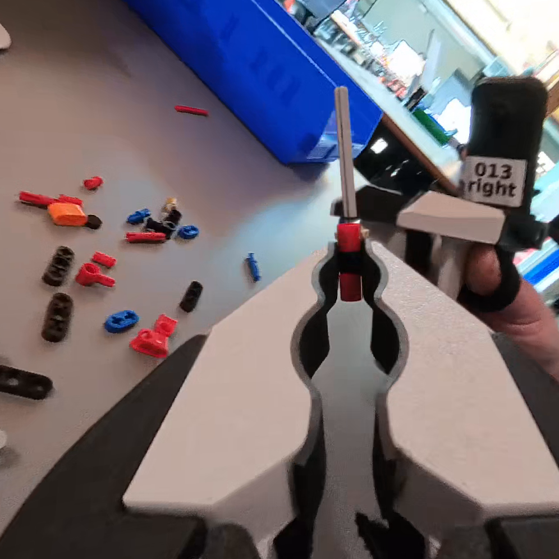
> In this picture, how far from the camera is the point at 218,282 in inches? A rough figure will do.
11 inches
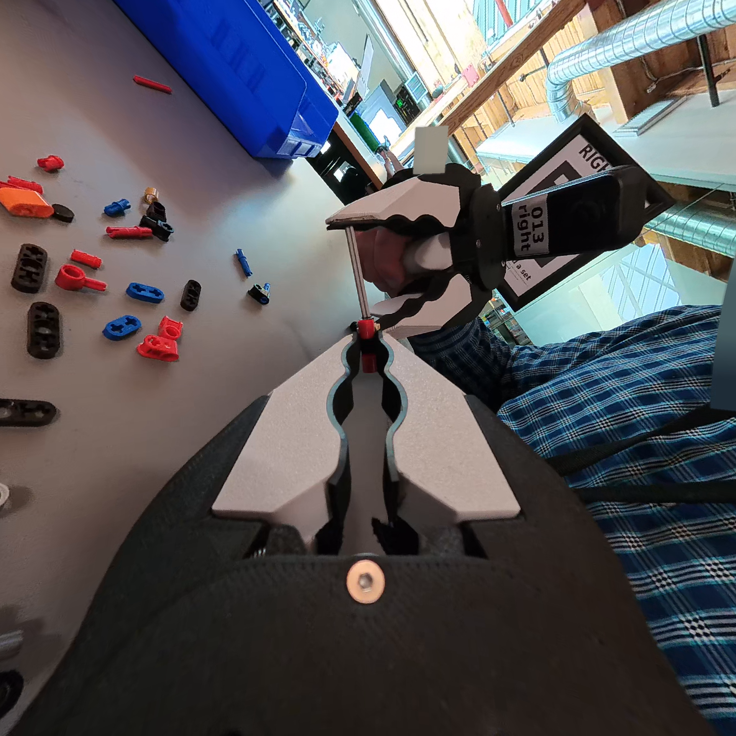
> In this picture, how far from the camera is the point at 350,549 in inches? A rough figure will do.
7 inches
